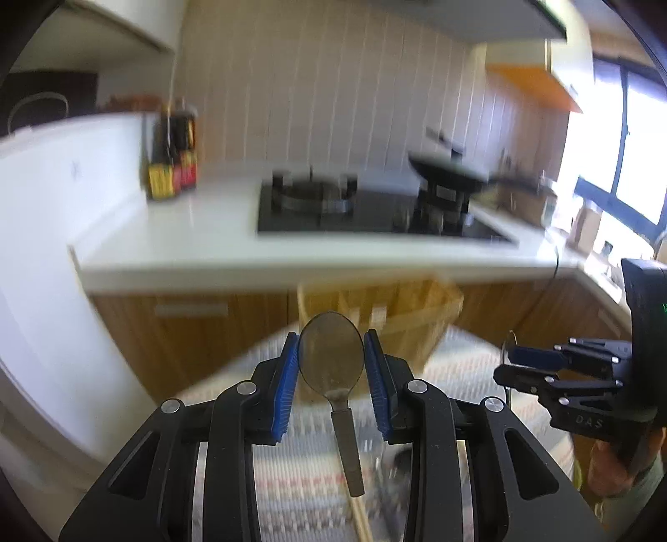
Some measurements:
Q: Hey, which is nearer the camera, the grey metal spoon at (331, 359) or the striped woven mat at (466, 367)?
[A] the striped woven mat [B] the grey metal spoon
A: B
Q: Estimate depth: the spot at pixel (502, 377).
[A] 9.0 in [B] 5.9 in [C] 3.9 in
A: B
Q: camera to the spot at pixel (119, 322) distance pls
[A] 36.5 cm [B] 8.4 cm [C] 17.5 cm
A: A
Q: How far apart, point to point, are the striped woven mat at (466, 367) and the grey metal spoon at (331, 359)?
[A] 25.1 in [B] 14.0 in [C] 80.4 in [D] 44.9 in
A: B
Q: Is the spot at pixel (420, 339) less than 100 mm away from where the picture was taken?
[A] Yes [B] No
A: B
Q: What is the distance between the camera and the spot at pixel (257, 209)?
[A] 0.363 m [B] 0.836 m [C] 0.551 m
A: C
